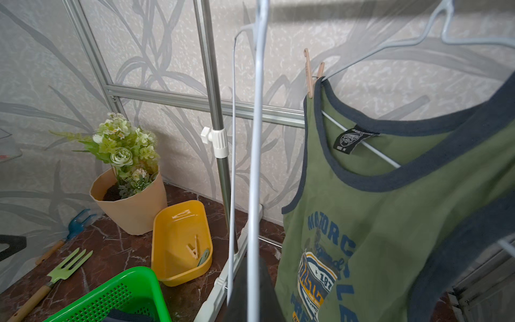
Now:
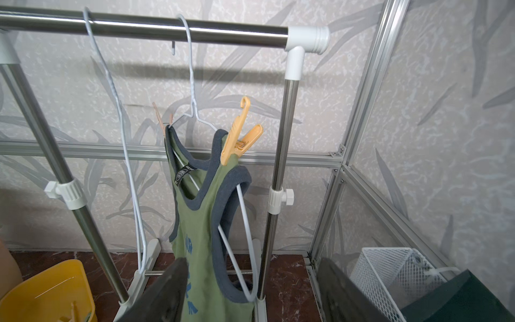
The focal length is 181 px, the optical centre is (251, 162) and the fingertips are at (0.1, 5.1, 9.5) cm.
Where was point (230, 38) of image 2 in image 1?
out of view
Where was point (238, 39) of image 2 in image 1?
out of view
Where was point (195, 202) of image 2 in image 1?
[378, 182]
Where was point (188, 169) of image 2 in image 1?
[360, 133]
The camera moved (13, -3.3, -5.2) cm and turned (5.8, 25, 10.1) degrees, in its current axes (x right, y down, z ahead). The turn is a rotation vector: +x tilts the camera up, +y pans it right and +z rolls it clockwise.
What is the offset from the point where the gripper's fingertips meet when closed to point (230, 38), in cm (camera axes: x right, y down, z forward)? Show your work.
In image 1: out of view, so can't triangulate
Estimated depth ≈ 21.1 cm
Right of the camera ≈ -2.5 cm
Down from the camera ≈ -13.4 cm
Offset = (right, down, depth) − fingertips = (-2.5, -13.4, 21.1) − (0.1, 5.1, 9.5) = (-2.6, -18.5, 11.6) cm
Between the fingers? no
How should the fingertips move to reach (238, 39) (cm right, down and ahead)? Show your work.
In image 1: out of view, so can't triangulate
Estimated depth ≈ 21.1 cm
Right of the camera ≈ -1.5 cm
Down from the camera ≈ -13.4 cm
Offset = (right, down, depth) − fingertips = (-1.5, -13.4, 21.1) − (0.1, 5.1, 9.5) = (-1.6, -18.5, 11.6) cm
Between the fingers? no
